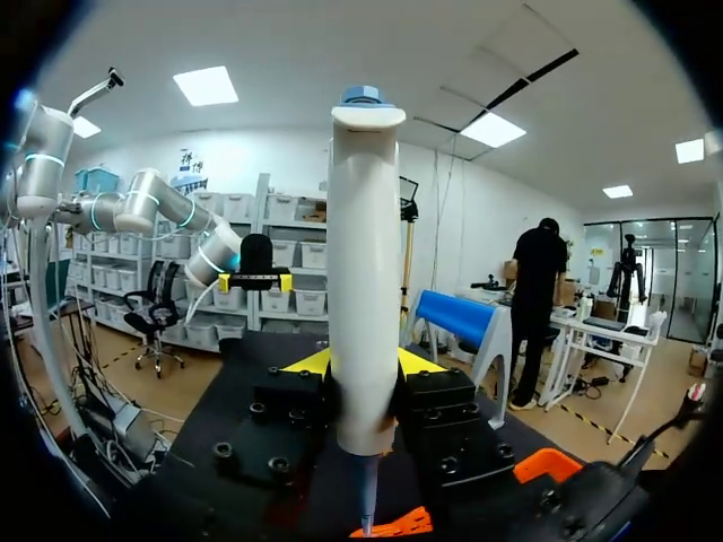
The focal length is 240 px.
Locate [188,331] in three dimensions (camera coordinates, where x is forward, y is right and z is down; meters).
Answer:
(1.752, -1.710, 0.646)

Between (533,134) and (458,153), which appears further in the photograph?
(458,153)

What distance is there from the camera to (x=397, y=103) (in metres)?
1.963

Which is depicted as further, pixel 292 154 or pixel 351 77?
pixel 292 154

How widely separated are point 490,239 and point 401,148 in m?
1.832

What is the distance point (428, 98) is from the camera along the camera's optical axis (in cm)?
180.7

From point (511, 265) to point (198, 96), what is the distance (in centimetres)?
442.7

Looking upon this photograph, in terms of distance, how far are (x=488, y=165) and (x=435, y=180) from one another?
1.052 m

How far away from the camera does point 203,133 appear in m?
2.198

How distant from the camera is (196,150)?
7.171 feet

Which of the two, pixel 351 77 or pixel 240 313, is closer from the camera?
pixel 351 77

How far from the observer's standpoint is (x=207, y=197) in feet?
5.968

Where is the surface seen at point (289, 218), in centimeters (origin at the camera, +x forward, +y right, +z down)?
(204.6, -68.8, -41.2)

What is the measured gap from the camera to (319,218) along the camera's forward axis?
211.4 centimetres

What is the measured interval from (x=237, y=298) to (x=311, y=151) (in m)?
1.821

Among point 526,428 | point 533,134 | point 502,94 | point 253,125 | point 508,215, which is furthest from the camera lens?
point 508,215

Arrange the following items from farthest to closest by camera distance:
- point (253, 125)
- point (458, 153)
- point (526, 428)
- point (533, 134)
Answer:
point (458, 153) → point (253, 125) → point (533, 134) → point (526, 428)

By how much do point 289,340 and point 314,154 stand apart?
7.665 ft

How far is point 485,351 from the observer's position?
32.8 centimetres

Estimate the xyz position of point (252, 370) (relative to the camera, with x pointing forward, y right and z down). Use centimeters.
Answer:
(56.8, -32.0, 30.1)

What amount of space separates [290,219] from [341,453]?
198.7cm

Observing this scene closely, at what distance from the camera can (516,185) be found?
3321 mm

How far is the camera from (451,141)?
102.18 inches
